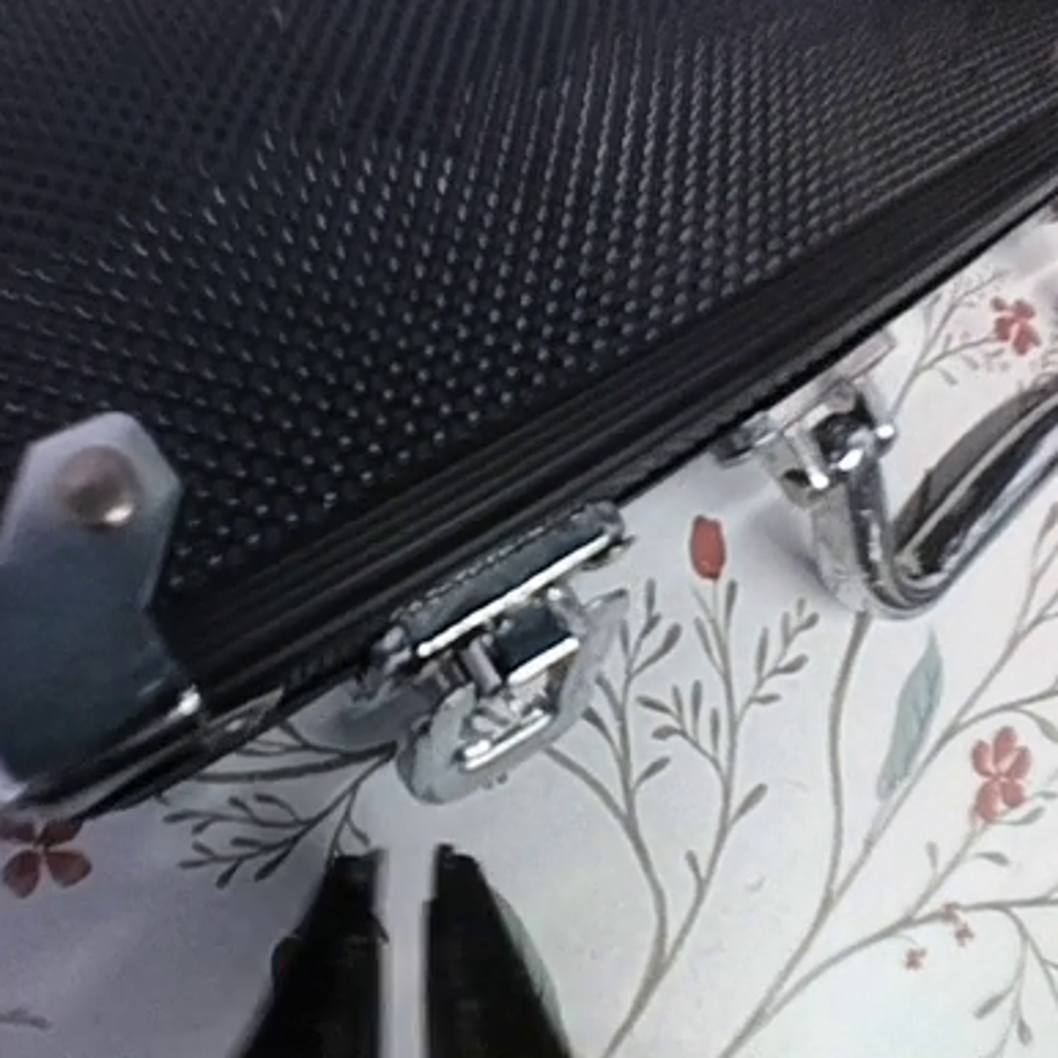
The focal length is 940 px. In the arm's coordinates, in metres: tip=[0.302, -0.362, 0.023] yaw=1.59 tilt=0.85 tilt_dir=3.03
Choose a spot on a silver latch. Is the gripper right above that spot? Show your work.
Silver latch: pixel (494, 659)
Going straight down, the gripper lands at: (383, 878)
Gap right in the picture ~ 0.003 m
Gap up in the picture ~ 0.023 m
Picture right, in the arm's axes = (cos(yaw), sin(yaw)) = (cos(1.59), sin(1.59)) = (-0.019, 1.000)
Picture up, in the arm's axes = (-sin(yaw), cos(yaw)) = (-1.000, -0.019)
Move = gap right * picture right + gap up * picture up = 0.003 * (-0.019, 1.000) + 0.023 * (-1.000, -0.019) = (-0.023, 0.003) m
Goal = tip + move = (0.302, -0.362) + (-0.023, 0.003) = (0.279, -0.359) m
Distance to move = sqrt((-0.023)**2 + 0.003**2) = 0.023 m
Lined up (within 0.02 m)? 0.023 >= 0.02, so no
